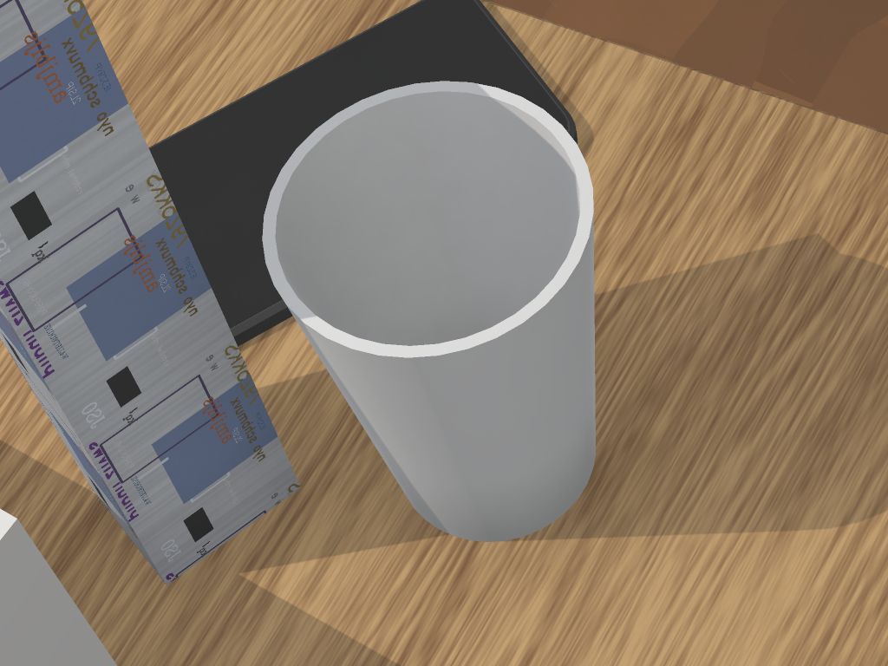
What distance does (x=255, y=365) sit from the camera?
0.636 metres

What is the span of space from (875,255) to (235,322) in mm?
174

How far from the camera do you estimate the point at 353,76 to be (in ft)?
2.213

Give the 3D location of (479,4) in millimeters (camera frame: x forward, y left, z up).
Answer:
(682, -10, 96)

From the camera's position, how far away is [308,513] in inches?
23.97

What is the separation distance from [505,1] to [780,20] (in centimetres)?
18.8

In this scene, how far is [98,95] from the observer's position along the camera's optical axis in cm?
46.7

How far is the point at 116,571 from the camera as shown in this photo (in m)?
0.609

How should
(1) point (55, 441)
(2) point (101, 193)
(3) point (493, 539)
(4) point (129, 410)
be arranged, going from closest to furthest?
(2) point (101, 193) → (4) point (129, 410) → (3) point (493, 539) → (1) point (55, 441)

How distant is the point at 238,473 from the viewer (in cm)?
59.0

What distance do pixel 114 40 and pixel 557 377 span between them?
238mm

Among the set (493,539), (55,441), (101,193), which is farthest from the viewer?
(55,441)

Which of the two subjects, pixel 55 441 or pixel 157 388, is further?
pixel 55 441

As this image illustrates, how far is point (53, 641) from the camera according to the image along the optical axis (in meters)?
0.513

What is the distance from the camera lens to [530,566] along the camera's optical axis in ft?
1.936

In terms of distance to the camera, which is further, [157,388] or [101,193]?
[157,388]

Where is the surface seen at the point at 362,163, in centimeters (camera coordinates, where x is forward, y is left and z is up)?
(54.8, 1.9, 4.0)

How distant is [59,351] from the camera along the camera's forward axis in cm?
51.3

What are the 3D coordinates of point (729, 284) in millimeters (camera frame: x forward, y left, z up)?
(625, -77, 13)

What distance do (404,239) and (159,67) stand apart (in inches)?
6.24

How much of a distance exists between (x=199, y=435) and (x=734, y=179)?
173mm

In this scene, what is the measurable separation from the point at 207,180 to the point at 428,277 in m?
0.104
